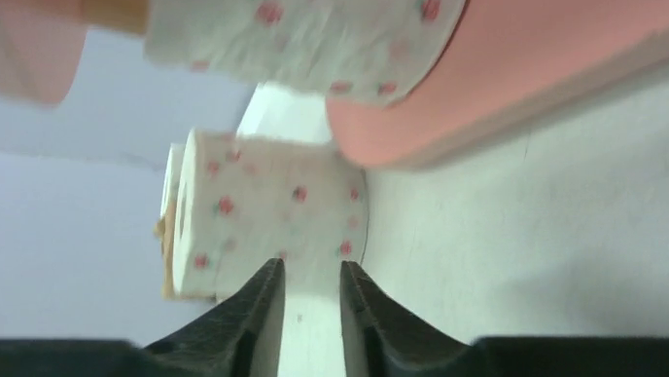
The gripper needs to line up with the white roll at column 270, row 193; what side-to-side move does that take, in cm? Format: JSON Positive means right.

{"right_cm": -2.7}

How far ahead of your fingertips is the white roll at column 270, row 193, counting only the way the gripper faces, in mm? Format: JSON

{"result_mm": 94}

